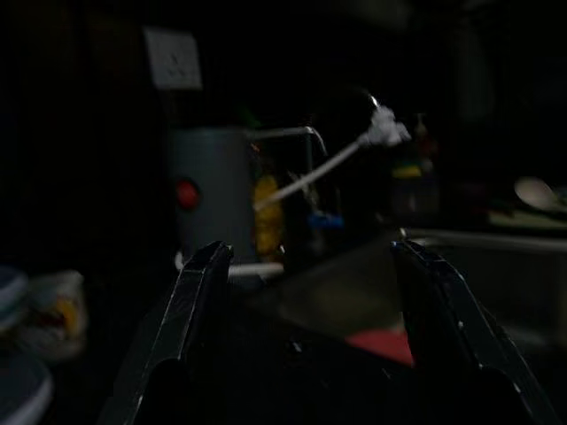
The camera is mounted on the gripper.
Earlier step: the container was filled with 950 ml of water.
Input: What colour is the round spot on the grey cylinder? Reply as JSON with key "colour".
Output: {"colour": "red"}
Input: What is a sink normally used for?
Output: A sink is normally used for washing things such as dishes and hands.
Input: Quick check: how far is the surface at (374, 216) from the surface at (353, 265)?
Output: approximately 24.4 cm
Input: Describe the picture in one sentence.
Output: A dimly lit counter beside a sink holds a grey cylindrical object, a pale tube and assorted containers, with dark gripper fingers in the foreground.
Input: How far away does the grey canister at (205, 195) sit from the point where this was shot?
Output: approximately 48.2 cm
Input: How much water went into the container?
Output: 950 ml
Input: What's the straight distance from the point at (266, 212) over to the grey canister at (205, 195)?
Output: approximately 17.0 cm
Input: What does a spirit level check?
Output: A spirit level checks whether a surface is perfectly horizontal or vertical.
